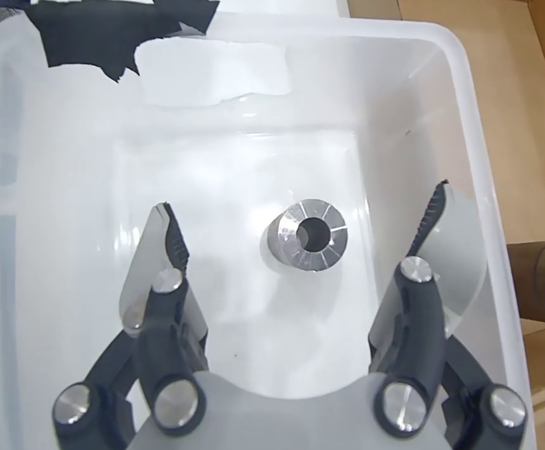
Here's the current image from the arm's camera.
1. Is the spot at pixel column 429, row 248 nearer the camera than the spot at pixel column 465, row 106 is? Yes or no?
yes
2. Is the silver slotted metal sleeve at column 307, row 236 nearer the camera than the spot at pixel column 144, row 12 is? Yes or no?
no
3. Is the spot at pixel column 43, row 204 nearer the camera than the spot at pixel column 53, row 18 is? Yes or no?
no
